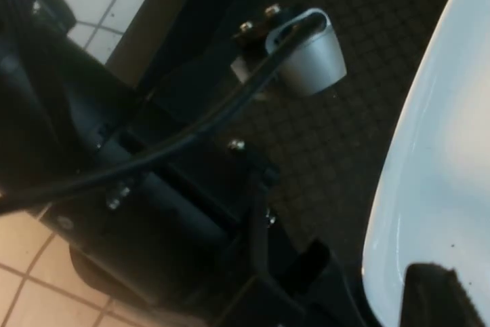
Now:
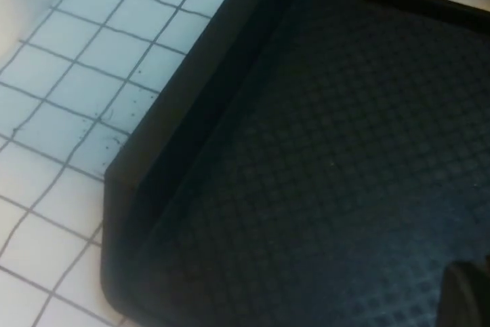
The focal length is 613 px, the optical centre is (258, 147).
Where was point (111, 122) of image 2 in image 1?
hidden
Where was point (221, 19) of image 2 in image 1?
out of view
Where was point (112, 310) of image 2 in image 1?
[95, 290]
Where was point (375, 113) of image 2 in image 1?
[386, 33]
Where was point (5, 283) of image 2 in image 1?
out of view
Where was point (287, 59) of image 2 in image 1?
out of view
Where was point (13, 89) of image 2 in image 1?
out of view
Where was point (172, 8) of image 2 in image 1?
out of view
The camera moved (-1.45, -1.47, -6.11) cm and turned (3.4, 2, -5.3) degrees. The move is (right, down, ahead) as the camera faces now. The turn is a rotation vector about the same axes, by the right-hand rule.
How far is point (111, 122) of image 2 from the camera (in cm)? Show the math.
Same point in image 1: hidden, so can't triangulate
Depth ≈ 44.4 cm
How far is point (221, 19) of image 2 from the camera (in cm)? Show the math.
Same point in image 1: out of view, so can't triangulate
Depth ≈ 44.6 cm
